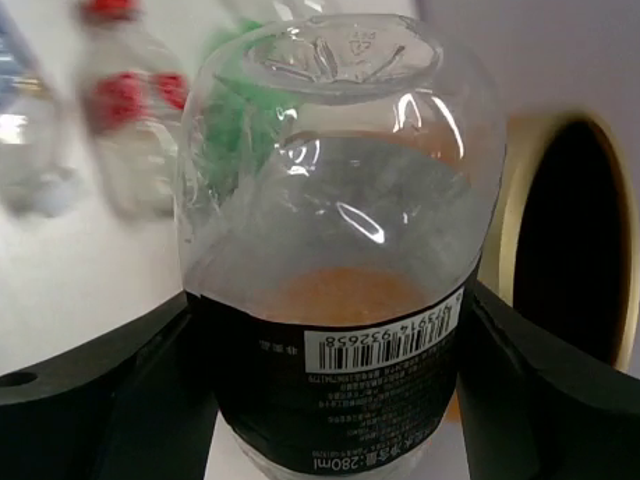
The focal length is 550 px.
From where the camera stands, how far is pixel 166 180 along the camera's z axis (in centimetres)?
41.0

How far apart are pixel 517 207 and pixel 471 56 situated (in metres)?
0.395

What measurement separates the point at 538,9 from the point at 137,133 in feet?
1.396

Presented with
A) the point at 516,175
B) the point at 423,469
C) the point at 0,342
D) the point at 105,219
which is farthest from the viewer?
the point at 105,219

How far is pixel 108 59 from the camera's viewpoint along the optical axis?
1.291 ft

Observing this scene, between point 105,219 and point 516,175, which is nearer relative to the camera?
point 516,175

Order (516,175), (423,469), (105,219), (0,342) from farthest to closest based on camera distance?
(105,219), (0,342), (516,175), (423,469)

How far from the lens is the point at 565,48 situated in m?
0.541

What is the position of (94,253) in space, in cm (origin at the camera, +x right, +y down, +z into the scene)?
(-15.7, 0.9, 39.5)

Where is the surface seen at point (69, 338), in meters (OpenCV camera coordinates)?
(-0.170, 0.066, 0.387)

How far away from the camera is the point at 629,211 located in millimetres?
413

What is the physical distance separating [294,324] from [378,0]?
55.7 cm

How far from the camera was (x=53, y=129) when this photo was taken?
316 mm

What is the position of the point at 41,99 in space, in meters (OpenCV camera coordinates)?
(-0.152, -0.077, 0.307)

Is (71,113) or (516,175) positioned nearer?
(516,175)

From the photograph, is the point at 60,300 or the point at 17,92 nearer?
the point at 17,92

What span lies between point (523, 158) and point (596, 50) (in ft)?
1.064

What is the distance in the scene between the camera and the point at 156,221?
42.6cm

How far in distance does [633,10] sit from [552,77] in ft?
0.332

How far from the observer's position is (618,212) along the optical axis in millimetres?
416

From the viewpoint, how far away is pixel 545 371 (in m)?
0.082

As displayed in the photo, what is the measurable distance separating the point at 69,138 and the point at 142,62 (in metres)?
0.080

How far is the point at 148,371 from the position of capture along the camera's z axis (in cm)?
9.1
